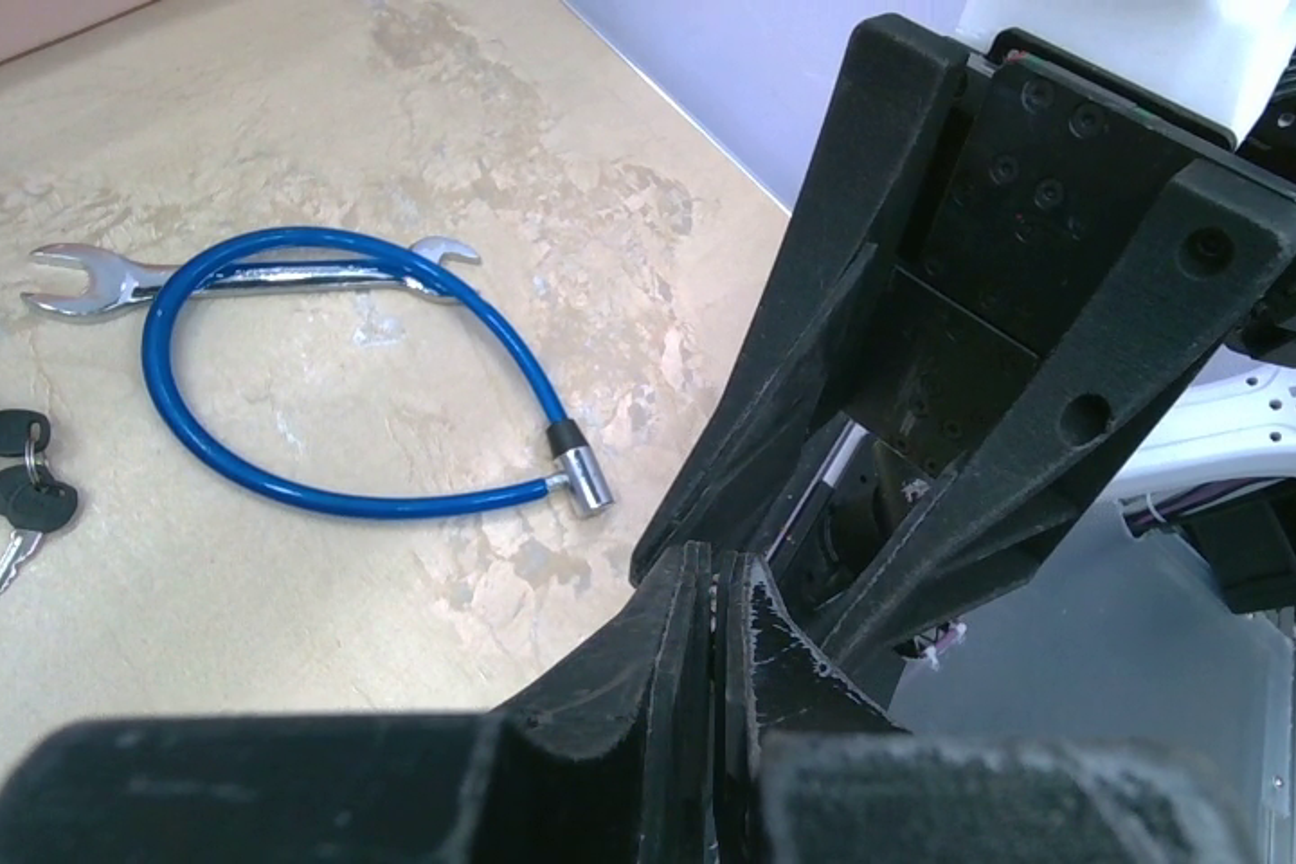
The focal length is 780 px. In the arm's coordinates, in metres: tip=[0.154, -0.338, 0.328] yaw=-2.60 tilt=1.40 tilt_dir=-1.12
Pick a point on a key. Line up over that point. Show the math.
Key: at (9, 423)
Going straight down, the gripper lands at: (445, 765)
Offset right in the image ≈ -0.215 m
Offset up in the image ≈ 0.124 m
Image right, in the arm's axes = (cos(yaw), sin(yaw)) = (cos(-2.60), sin(-2.60)) = (-0.857, -0.516)
Image up, in the arm's axes = (-sin(yaw), cos(yaw)) = (0.516, -0.857)
Move = offset right * image right + offset up * image up = -0.215 * (-0.857, -0.516) + 0.124 * (0.516, -0.857) = (0.248, 0.005) m
New position = tip + move = (0.154, -0.338) + (0.248, 0.005) = (0.402, -0.333) m
Length of the move = sqrt(0.248^2 + 0.005^2) = 0.248 m
Lined up before moving (within 0.02 m)? 0.248 >= 0.02, so no
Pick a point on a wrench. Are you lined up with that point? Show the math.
Wrench: at (126, 283)
Going straight down, the gripper lands at: (445, 765)
Offset right in the image ≈ -0.205 m
Offset up in the image ≈ 0.216 m
Image right, in the arm's axes = (cos(yaw), sin(yaw)) = (cos(-2.60), sin(-2.60)) = (-0.857, -0.516)
Image up, in the arm's axes = (-sin(yaw), cos(yaw)) = (0.516, -0.857)
Move = offset right * image right + offset up * image up = -0.205 * (-0.857, -0.516) + 0.216 * (0.516, -0.857) = (0.287, -0.079) m
New position = tip + move = (0.154, -0.338) + (0.287, -0.079) = (0.441, -0.417) m
Length of the move = sqrt(0.287^2 + (-0.079)^2) = 0.298 m
Lined up (within 0.02 m)? 0.298 >= 0.02, so no
